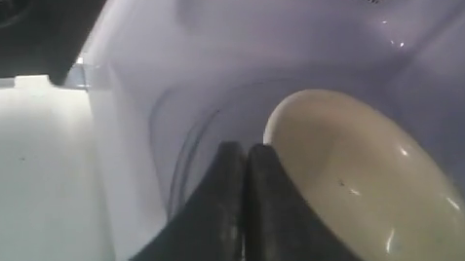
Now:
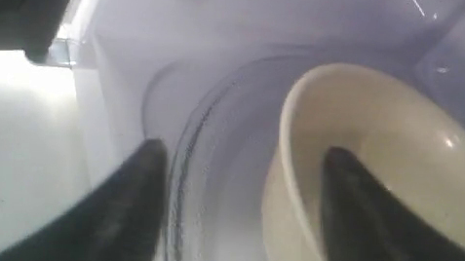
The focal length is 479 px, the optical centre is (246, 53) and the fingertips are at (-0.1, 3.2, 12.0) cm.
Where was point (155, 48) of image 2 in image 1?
[160, 72]
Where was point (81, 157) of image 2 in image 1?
[95, 166]
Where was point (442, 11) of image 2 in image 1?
[409, 39]
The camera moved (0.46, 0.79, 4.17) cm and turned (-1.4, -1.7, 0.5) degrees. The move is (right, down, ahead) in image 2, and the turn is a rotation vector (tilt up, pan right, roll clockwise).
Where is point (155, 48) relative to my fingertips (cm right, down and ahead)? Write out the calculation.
In image 1: (160, 72)
Lens distortion: small
Without the rotation = (160, 72) rotated by (1.4, 1.7, -0.5) degrees = (175, 61)
Disparity in x = 175 - 155 = 20 px
Pixels from centre = 175 - 246 = -71 px
Depth = (focal length * move right - pixels from centre * move ahead) / disparity = (479 * 0.46 - (-71) * 4.17) / 20 = (220.34 - (-296.07)) / 20 = 516.41 / 20 = 25.8 cm
Right of the camera = (x - centre x) * depth / focal length = (155 - 246) * 25.8 / 479 = -4.9 cm
Down from the camera = (y - centre y) * depth / focal length = (48 - 53) * 25.8 / 479 = -0.3 cm
Offset = (right, down, depth) - fingertips = (-4.9, -0.3, 25.8) - (-0.1, 3.2, 12.0) = (-4.8, -3.5, 13.8) cm
Between the fingers? no
